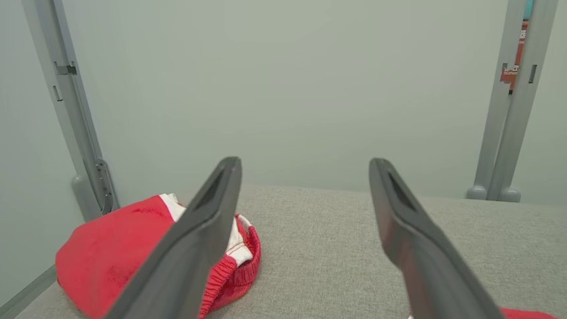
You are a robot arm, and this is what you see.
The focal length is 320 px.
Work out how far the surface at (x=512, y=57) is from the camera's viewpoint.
0.564 metres
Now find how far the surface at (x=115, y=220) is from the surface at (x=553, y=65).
0.738 metres
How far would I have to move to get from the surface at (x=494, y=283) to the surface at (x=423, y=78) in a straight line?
0.449 metres
